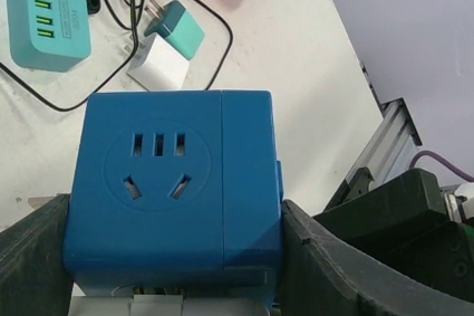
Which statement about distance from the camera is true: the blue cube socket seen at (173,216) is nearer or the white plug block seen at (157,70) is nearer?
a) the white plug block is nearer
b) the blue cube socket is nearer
b
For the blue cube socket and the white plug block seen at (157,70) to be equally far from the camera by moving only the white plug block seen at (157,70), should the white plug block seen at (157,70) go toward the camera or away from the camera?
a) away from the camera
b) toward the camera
b
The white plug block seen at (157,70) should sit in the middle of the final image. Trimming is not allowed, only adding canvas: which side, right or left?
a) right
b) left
b
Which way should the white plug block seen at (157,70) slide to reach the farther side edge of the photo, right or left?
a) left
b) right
b
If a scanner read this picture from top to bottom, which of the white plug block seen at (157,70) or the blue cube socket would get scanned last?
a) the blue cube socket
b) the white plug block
a
